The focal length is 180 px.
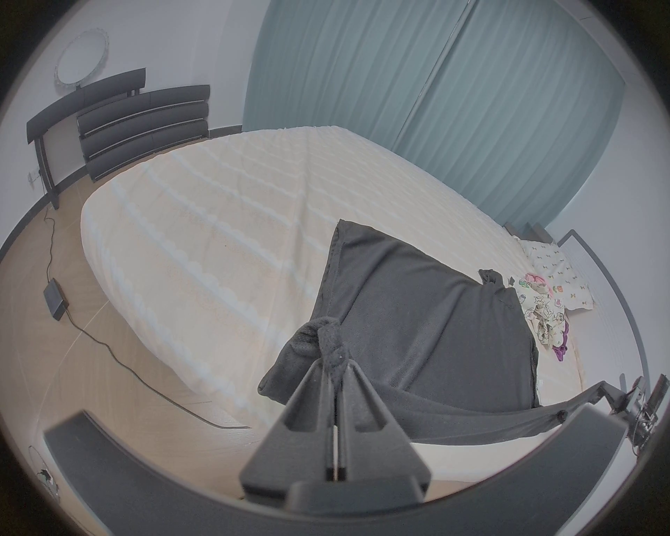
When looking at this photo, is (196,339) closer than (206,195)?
Yes

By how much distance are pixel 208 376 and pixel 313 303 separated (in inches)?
5.50

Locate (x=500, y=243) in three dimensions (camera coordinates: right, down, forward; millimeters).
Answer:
(884, -131, 748)

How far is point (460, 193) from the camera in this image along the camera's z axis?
4.328ft

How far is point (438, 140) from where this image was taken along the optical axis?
3.743ft

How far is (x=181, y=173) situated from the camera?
27.3 centimetres

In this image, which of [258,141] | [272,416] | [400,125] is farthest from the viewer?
[400,125]

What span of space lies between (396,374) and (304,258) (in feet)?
0.619

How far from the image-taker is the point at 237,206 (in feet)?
0.894

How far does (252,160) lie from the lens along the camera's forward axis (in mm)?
383

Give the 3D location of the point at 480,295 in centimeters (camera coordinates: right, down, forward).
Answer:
(33.8, 6.3, 34.7)

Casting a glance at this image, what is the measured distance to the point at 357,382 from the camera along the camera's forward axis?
66 mm

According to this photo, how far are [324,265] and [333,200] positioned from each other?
18.4 centimetres

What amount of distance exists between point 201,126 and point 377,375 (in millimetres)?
2287

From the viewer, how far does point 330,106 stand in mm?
1283

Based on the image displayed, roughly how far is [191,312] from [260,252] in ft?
0.373

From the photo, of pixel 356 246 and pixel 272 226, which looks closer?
pixel 272 226

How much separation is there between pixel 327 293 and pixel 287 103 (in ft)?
6.738

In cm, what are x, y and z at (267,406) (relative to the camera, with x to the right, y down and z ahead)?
(-6.1, 12.7, 13.6)

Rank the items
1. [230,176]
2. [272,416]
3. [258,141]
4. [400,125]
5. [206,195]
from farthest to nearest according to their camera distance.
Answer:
[400,125] > [258,141] > [230,176] > [206,195] > [272,416]

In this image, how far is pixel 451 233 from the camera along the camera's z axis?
0.507m

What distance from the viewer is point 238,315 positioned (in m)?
0.176

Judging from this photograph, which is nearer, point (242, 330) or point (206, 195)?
point (242, 330)
